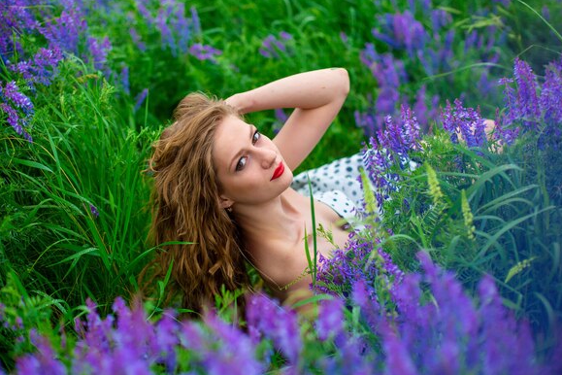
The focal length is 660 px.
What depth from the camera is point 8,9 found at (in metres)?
3.07

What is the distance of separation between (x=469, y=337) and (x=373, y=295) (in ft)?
2.22

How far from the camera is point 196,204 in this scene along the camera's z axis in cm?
273

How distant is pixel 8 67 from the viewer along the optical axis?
9.74 feet

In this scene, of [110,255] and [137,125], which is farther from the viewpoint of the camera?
[137,125]

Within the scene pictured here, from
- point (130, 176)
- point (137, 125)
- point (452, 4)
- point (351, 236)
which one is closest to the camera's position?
point (351, 236)

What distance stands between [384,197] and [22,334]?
1363mm

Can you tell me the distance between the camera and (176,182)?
109 inches

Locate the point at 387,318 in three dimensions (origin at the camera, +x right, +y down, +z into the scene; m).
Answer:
(0.31, 0.38, 1.93)

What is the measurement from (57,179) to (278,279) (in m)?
1.00

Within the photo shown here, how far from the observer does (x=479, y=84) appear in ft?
13.1

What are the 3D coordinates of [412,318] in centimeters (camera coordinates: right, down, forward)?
(34, 34, 174)

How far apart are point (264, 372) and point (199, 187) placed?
986 millimetres

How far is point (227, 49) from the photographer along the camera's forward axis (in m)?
4.22

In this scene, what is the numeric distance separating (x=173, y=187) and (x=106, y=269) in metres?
0.43

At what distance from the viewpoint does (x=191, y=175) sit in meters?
2.73

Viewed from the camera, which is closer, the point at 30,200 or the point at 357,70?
the point at 30,200

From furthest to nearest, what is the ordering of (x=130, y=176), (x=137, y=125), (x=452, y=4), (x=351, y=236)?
(x=452, y=4)
(x=137, y=125)
(x=130, y=176)
(x=351, y=236)

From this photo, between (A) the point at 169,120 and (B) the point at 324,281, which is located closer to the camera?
(B) the point at 324,281

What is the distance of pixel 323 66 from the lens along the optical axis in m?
4.28

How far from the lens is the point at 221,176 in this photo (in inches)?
106

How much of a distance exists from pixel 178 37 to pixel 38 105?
1.40 metres

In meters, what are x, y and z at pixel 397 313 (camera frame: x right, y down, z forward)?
(0.34, 0.37, 1.94)
